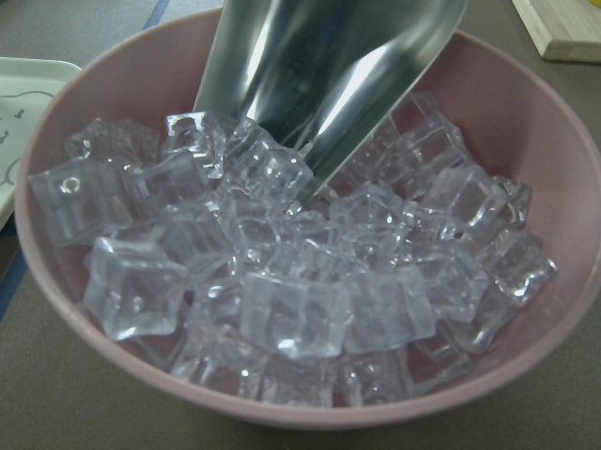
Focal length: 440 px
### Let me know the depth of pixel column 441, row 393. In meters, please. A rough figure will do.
0.10 m.

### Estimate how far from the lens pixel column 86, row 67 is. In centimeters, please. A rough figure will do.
18 cm.

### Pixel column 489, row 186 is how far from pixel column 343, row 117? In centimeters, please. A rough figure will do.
7 cm.

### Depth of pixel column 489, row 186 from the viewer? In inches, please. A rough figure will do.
7 in.

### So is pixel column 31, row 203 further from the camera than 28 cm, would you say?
No.

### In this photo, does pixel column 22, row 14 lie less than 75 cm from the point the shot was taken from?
Yes.

